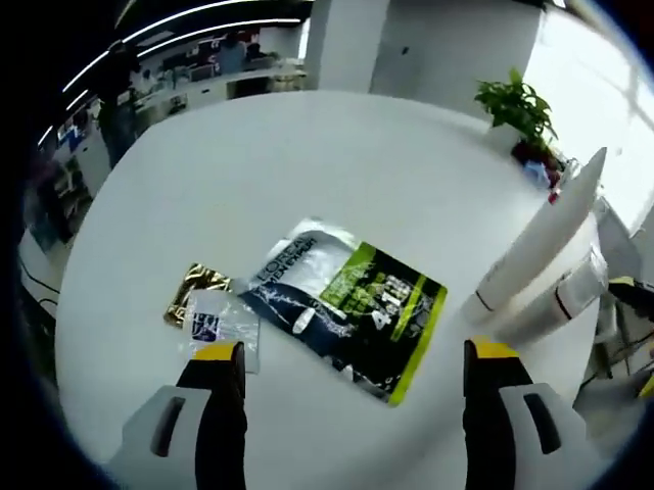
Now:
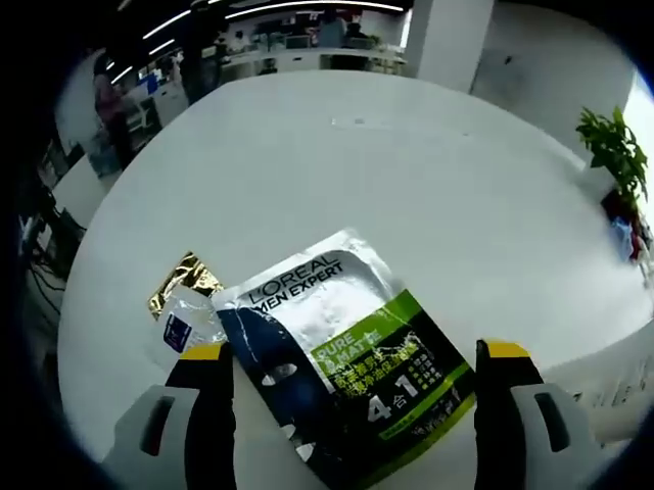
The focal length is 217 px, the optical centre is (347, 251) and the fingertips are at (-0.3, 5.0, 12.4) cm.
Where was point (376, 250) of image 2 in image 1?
[334, 224]
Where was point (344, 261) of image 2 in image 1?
[316, 236]
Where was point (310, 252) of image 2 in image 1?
[289, 237]
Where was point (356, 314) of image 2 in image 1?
[338, 265]
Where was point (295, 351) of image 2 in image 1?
[308, 300]
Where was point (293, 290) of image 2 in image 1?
[289, 262]
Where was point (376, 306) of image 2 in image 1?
[348, 256]
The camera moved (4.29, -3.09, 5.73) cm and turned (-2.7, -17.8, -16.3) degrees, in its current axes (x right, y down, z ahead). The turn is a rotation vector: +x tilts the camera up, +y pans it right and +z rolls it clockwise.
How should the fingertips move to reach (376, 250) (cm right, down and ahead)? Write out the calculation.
Same point in image 1: (334, 224)
Lens distortion: small
Corrected for the turn = (334, 224) rotated by (2.7, 17.8, 16.3) degrees = (412, 220)
Disparity in x = 412 - 376 = 36 px
Pixels from centre = 412 - 347 = 65 px
Depth = (focal length * move right - pixels from centre * move ahead) / disparity = (217 * 4.29 - 65 * 5.73) / 36 = (930.93 - 372.45) / 36 = 558.48 / 36 = 15.5 cm
Right of the camera = (x - centre x) * depth / focal length = (376 - 347) * 15.5 / 217 = 2.1 cm
Down from the camera = (y - centre y) * depth / focal length = (250 - 251) * 15.5 / 217 = -0.1 cm
Offset = (right, down, depth) - fingertips = (2.1, -0.1, 15.5) - (-0.3, 5.0, 12.4) = (2.4, -5.1, 3.1) cm
Would the fingertips close on that exact spot? no
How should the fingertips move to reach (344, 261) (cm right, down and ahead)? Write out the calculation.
Same point in image 1: (316, 236)
Lens distortion: small
Corrected for the turn = (316, 236) rotated by (2.7, 17.8, 16.3) degrees = (390, 227)
Disparity in x = 390 - 344 = 46 px
Pixels from centre = 390 - 347 = 43 px
Depth = (focal length * move right - pixels from centre * move ahead) / disparity = (217 * 4.29 - 43 * 5.73) / 46 = (930.93 - 246.39) / 46 = 684.54 / 46 = 14.9 cm
Right of the camera = (x - centre x) * depth / focal length = (344 - 347) * 14.9 / 217 = -0.2 cm
Down from the camera = (y - centre y) * depth / focal length = (261 - 251) * 14.9 / 217 = 0.7 cm
Offset = (right, down, depth) - fingertips = (-0.2, 0.7, 14.9) - (-0.3, 5.0, 12.4) = (0.1, -4.3, 2.5) cm
Would the fingertips close on that exact spot? no
